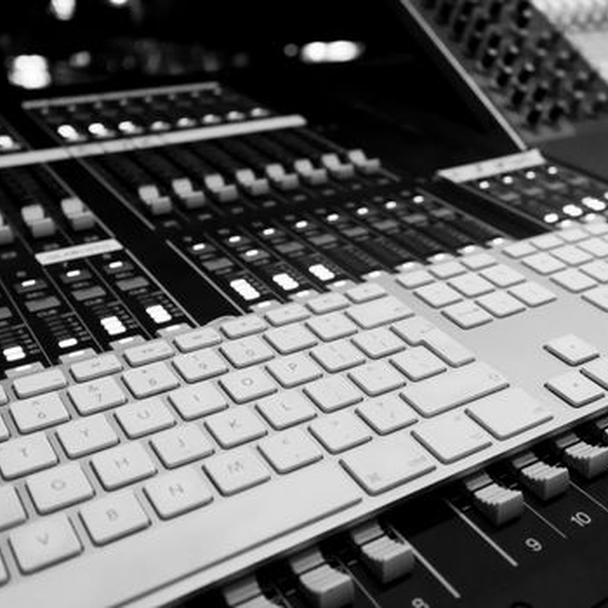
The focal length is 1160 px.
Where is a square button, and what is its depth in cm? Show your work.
Position in the image: (575, 388)
Edges: (546, 383), (603, 395)
Apparent size = sqrt((603 - 546)**2 + (395 - 383)**2) = 58 px
True size ~ 1.8 cm
Depth = focal length * true size / apparent size = 1160 * 1.8 / 58 = 36.0 cm
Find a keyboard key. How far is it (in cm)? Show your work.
Position in the image: (454, 388)
Edges: (407, 402), (502, 376)
Apparent size = sqrt((502 - 407)**2 + (402 - 376)**2) = 98 px
True size ~ 3.1 cm
Depth = focal length * true size / apparent size = 1160 * 3.1 / 98 = 36.7 cm
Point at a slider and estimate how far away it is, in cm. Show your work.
Position in the image: (383, 553)
Edges: (356, 528), (407, 574)
Apparent size = sqrt((407 - 356)**2 + (574 - 528)**2) = 69 px
True size ~ 1.8 cm
Depth = focal length * true size / apparent size = 1160 * 1.8 / 69 = 30.3 cm
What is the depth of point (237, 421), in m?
0.341
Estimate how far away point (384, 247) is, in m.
0.455
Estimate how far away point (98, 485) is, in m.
0.319
